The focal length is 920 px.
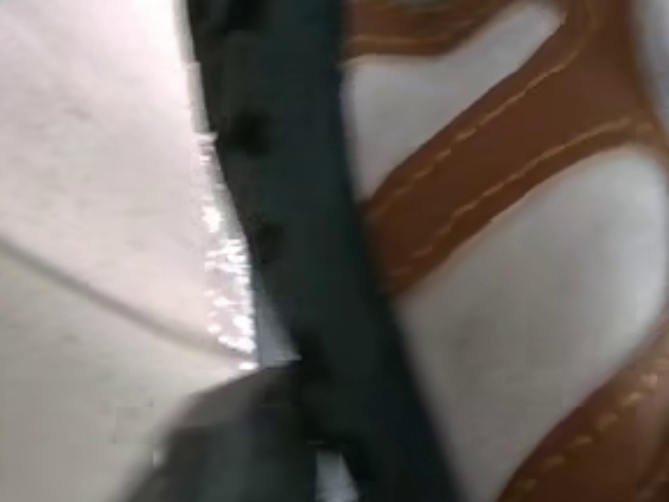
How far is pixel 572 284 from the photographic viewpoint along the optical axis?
0.071m

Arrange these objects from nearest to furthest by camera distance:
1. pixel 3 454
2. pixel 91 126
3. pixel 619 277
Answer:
pixel 619 277 < pixel 3 454 < pixel 91 126

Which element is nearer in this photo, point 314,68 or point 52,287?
point 314,68

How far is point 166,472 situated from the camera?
74 mm

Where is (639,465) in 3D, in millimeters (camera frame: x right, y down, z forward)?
(22, 16, 65)

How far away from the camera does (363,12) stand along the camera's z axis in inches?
3.48

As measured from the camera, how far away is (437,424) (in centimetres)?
7.1

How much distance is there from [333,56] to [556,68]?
2.1 centimetres

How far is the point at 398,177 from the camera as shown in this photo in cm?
8.7

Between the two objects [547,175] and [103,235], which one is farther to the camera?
[103,235]

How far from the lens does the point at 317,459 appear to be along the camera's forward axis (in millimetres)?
79

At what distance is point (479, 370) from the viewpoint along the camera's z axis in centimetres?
7.1

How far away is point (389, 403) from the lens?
0.244ft

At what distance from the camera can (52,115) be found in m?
0.381

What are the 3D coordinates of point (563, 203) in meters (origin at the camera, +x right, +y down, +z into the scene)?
(0.018, -0.004, 0.073)

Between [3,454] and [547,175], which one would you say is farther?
[3,454]

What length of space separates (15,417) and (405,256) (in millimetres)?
236

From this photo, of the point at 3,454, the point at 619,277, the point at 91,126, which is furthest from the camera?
the point at 91,126

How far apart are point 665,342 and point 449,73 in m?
0.032

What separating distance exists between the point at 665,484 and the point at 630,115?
0.095 ft

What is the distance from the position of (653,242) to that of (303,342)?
3.0 cm

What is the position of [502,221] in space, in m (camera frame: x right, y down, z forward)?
(0.014, -0.002, 0.075)
